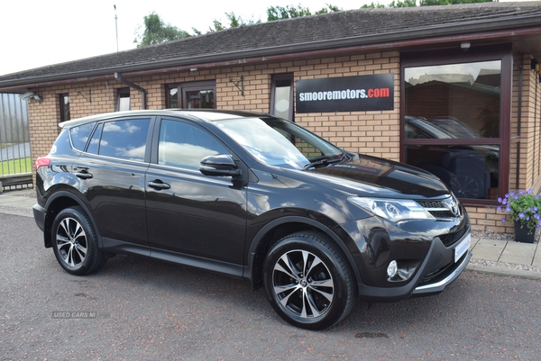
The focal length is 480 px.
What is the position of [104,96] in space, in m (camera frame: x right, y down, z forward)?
(-3.76, -1.89, 10.79)

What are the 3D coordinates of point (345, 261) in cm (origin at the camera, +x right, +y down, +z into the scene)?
(56, 61, 358)

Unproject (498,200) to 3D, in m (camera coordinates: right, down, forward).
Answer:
(3.03, 0.26, 6.37)

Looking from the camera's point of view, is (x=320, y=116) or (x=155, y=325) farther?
(x=320, y=116)

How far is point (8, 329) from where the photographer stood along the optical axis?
3.91 metres

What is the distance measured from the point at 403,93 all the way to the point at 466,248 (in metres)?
3.70

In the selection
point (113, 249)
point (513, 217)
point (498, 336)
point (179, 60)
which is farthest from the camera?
point (179, 60)

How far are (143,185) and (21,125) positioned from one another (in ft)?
33.1

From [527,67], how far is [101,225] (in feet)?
22.8

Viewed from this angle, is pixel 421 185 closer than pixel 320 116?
Yes

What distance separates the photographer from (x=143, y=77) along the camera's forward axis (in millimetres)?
10047

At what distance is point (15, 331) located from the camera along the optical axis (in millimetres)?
3855

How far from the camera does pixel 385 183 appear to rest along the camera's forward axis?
12.5 feet

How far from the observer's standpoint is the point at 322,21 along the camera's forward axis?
33.0 ft

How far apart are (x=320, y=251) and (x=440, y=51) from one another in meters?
4.51

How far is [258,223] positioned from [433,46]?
4335mm

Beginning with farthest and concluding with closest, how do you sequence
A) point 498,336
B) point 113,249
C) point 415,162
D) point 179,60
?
1. point 179,60
2. point 415,162
3. point 113,249
4. point 498,336

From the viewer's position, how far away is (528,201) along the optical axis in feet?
19.5

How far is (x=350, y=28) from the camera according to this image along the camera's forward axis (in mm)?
8047

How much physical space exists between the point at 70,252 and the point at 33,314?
3.59ft

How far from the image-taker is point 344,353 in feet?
11.0

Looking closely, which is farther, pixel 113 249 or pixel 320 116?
pixel 320 116

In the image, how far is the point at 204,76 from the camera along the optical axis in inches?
362
